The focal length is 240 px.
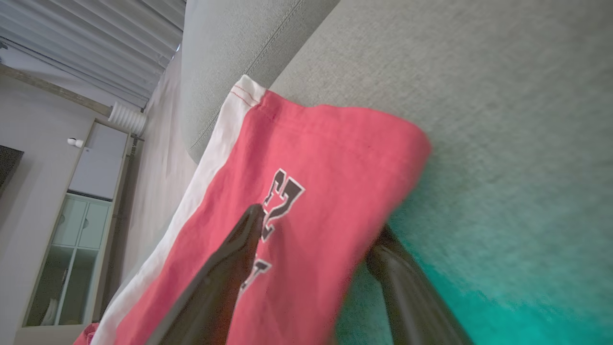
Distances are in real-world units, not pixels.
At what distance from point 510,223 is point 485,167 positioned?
19 mm

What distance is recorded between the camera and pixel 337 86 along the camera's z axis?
13.9 cm

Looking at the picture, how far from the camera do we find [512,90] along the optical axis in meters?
0.077

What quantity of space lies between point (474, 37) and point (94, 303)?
89.39 inches

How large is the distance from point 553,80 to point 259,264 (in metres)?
0.119

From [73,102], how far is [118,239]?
184.5 cm

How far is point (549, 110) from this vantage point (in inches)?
2.69

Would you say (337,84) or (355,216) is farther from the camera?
(337,84)

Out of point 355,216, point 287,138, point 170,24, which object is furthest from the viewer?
point 170,24

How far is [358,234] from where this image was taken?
0.078 m

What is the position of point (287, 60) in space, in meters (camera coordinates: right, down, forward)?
(-0.029, -0.195, 0.349)

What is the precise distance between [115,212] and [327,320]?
2554mm

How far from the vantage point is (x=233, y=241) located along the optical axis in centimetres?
8.4

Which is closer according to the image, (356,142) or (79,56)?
(356,142)

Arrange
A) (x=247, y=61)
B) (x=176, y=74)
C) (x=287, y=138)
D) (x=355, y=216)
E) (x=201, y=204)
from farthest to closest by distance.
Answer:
(x=176, y=74) > (x=247, y=61) > (x=201, y=204) > (x=287, y=138) > (x=355, y=216)

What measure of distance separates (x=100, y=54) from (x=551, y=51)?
4.076 meters

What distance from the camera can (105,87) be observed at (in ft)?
9.970

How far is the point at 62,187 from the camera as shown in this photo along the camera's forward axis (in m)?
2.093

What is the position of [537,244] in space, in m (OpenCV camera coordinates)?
(0.063, 0.014, 0.062)

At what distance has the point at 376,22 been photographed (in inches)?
5.38

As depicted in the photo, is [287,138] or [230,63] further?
[230,63]

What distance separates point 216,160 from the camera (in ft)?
0.554

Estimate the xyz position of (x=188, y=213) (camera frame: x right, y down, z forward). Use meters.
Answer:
(-0.087, 0.016, 0.173)
